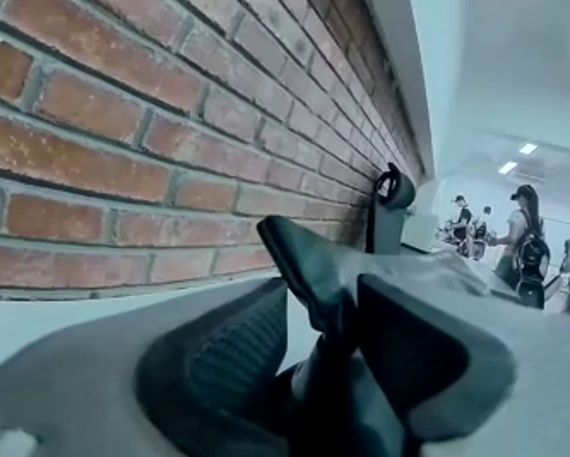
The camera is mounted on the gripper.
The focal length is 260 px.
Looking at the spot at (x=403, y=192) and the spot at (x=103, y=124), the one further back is the spot at (x=403, y=192).
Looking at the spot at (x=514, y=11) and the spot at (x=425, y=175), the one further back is the spot at (x=425, y=175).
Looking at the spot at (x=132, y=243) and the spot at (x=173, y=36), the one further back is the spot at (x=132, y=243).
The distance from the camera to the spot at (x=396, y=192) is 88.7 cm.
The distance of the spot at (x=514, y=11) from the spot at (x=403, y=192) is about 150.9 cm.
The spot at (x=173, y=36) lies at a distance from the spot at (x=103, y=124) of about 13.4 cm.
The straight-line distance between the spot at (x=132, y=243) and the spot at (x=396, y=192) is 83.4 cm.
